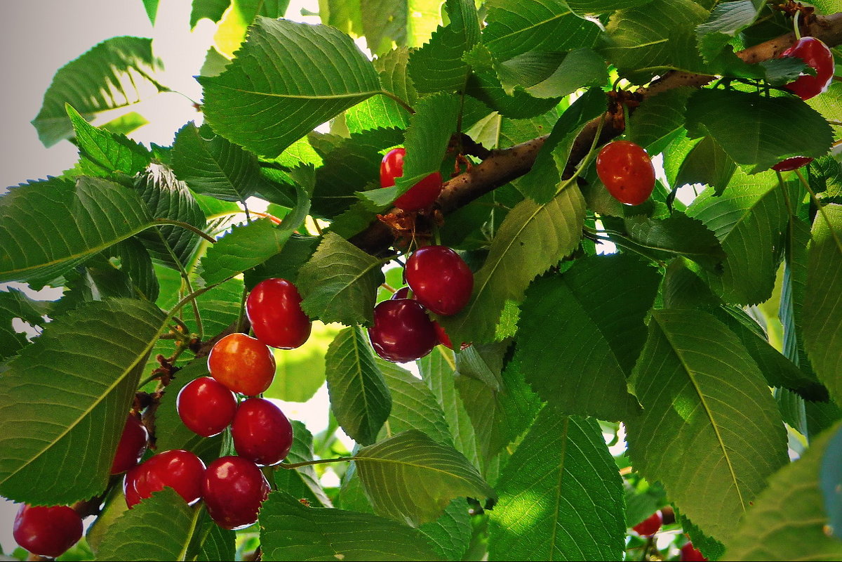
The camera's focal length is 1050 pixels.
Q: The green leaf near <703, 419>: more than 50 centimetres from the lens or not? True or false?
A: false
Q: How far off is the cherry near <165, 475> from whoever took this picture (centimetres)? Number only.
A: 30.1
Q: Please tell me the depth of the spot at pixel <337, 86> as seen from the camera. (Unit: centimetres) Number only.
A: 31.3
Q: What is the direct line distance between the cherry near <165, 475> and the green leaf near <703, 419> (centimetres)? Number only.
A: 15.3
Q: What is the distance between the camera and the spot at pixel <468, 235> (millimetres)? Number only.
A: 341
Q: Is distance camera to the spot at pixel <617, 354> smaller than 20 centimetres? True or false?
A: false
